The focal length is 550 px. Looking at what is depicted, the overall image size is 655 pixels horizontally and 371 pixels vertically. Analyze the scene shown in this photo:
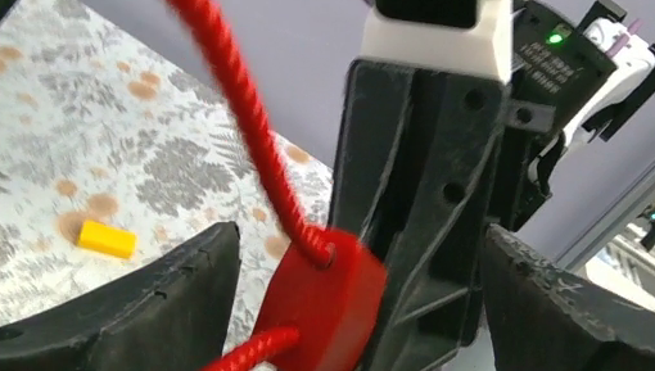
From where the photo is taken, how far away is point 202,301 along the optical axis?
0.389 ft

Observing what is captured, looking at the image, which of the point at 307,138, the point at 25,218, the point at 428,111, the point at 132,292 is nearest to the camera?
the point at 132,292

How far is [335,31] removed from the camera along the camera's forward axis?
813mm

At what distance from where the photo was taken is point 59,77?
27.89 inches

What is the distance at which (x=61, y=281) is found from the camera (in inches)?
19.70

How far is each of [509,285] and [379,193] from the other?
72 mm

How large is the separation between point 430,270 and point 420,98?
62 mm

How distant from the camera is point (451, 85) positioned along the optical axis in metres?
0.18

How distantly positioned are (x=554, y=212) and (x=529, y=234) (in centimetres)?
5.3

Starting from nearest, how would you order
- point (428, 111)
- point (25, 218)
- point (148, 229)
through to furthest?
point (428, 111), point (25, 218), point (148, 229)

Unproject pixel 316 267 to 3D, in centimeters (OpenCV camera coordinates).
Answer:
(-0.2, 2.0, 13.7)

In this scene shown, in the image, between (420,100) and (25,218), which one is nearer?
(420,100)

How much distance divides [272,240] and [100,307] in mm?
589

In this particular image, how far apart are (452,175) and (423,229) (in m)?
0.02

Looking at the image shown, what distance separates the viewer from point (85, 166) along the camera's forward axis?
619 millimetres

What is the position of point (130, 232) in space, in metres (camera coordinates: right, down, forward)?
(-0.200, 0.048, 0.579)

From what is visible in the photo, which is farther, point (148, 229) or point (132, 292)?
point (148, 229)

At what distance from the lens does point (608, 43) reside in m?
0.44

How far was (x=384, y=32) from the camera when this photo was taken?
8.34 inches

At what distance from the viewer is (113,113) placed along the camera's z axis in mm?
706

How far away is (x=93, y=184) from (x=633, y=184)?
2.334 ft

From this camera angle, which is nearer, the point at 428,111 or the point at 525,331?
the point at 525,331

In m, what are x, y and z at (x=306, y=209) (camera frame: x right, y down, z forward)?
(-0.027, 0.033, 0.758)
